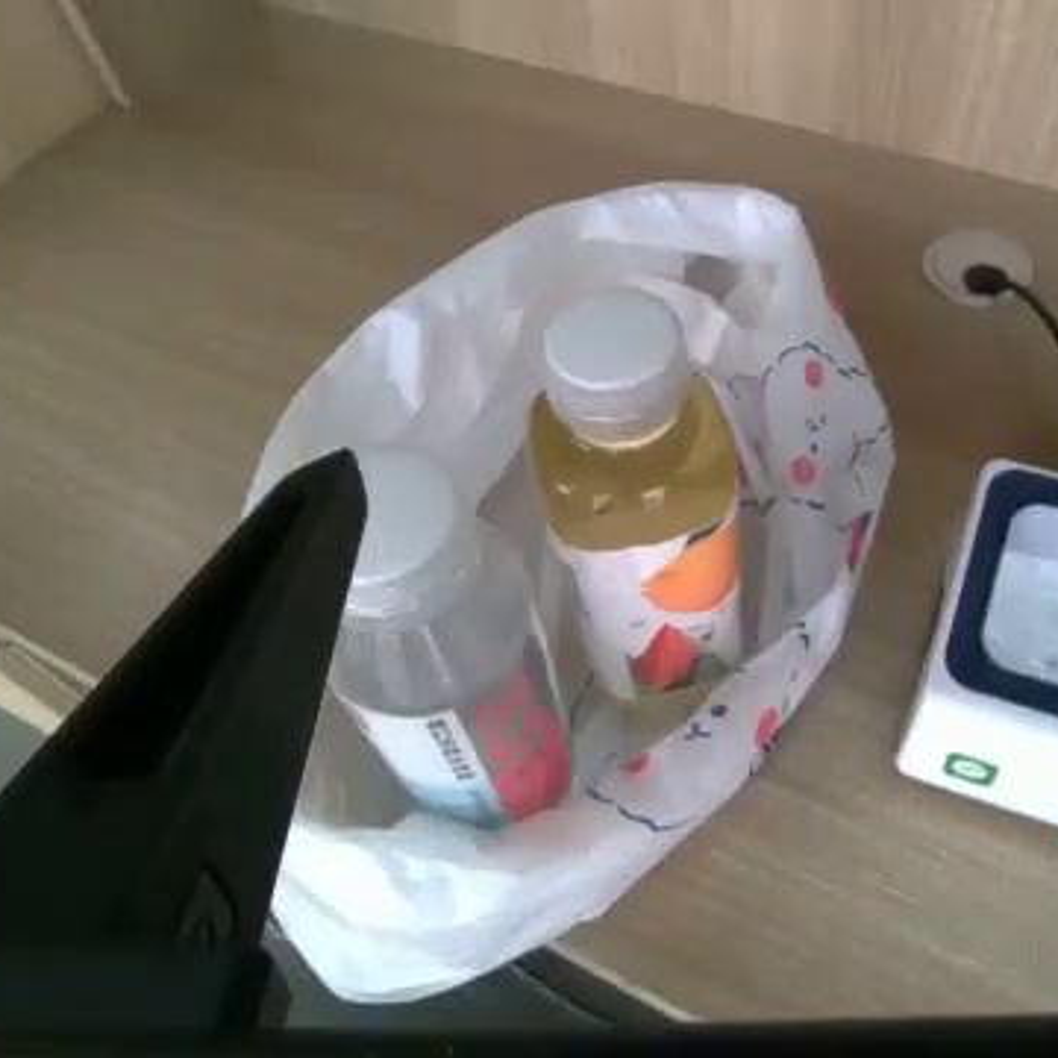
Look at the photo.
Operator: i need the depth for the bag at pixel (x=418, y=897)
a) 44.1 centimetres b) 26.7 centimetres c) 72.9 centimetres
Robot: b
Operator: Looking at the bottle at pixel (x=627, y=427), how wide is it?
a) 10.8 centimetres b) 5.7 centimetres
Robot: b
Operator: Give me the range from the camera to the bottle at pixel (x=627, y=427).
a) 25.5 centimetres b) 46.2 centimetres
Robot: a
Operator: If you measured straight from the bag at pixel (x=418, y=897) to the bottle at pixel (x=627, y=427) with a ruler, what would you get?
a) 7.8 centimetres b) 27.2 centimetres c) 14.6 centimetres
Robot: c
